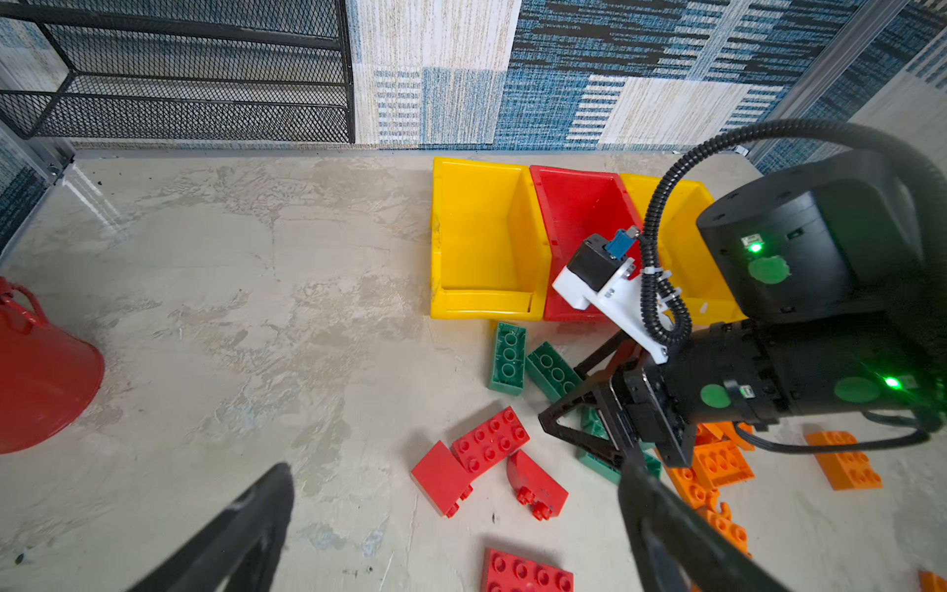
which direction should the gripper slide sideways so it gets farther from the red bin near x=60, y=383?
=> right
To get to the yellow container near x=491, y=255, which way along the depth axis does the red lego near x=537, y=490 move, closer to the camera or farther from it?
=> farther
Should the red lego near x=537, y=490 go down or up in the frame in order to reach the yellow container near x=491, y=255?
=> up
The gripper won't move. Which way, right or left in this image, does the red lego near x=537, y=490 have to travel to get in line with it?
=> left
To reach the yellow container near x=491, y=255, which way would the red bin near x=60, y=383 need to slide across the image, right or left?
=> right
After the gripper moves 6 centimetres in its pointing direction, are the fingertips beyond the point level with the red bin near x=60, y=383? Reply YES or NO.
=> NO
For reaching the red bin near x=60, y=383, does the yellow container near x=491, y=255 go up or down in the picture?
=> down
